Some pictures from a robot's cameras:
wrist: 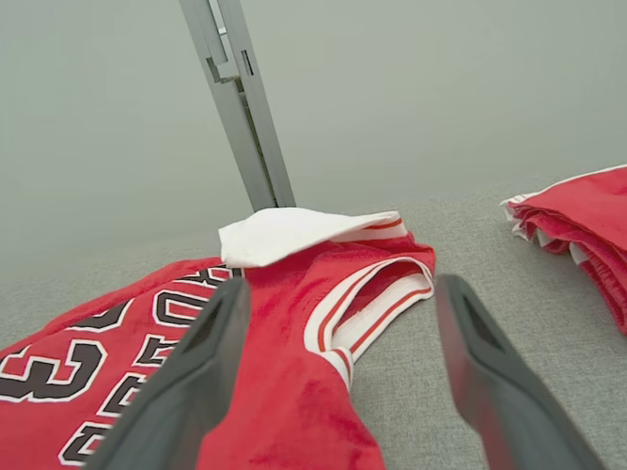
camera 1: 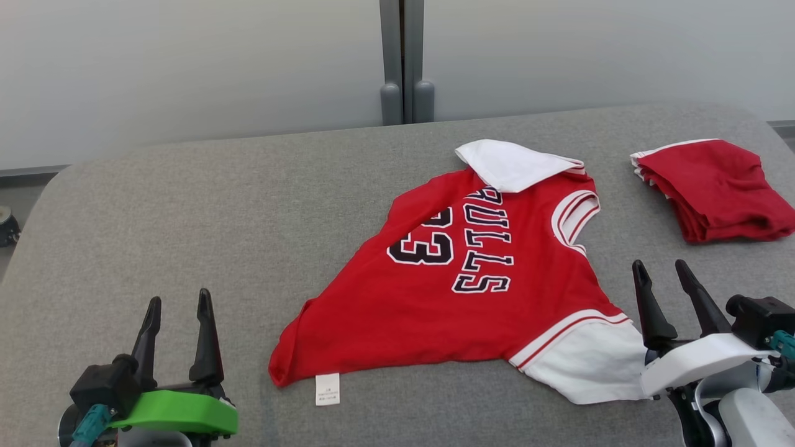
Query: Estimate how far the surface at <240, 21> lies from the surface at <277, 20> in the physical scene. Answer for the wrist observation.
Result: approximately 0.053m
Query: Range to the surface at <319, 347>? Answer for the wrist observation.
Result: approximately 0.254m
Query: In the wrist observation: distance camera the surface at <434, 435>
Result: approximately 0.217m
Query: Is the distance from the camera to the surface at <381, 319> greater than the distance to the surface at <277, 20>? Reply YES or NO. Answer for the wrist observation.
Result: NO
